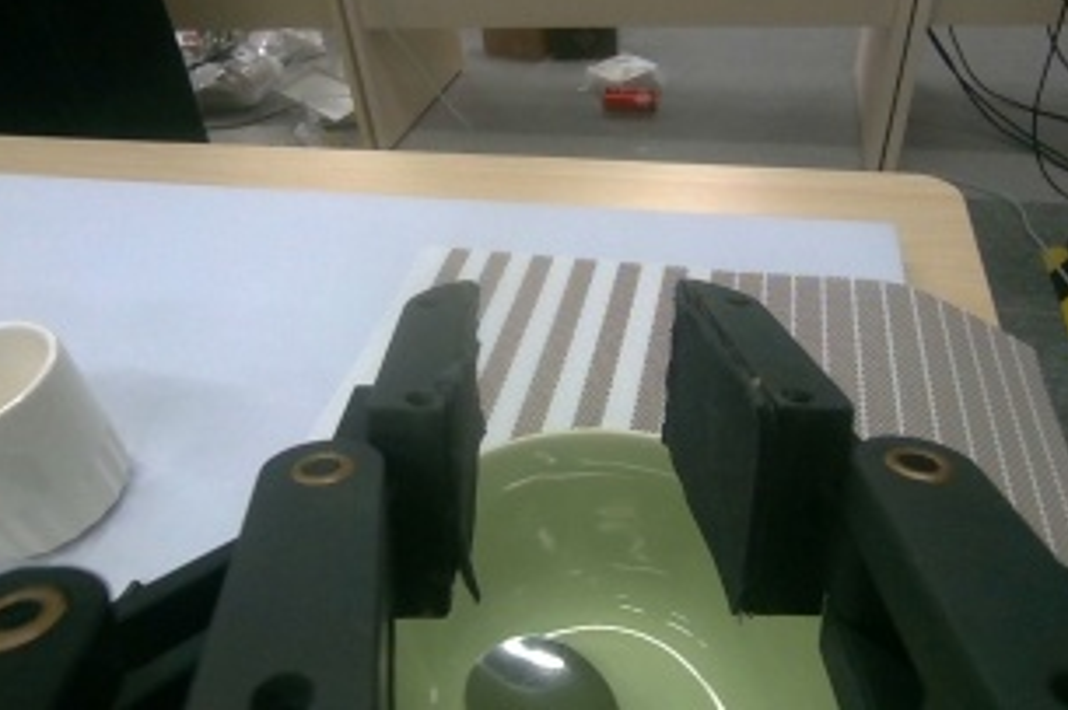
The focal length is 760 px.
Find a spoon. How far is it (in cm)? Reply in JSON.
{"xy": [530, 673], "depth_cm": 19.8}
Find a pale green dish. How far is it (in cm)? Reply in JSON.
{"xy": [597, 578], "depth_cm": 22.4}
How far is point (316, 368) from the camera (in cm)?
34.8
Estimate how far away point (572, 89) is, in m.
2.19
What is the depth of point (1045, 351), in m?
1.19
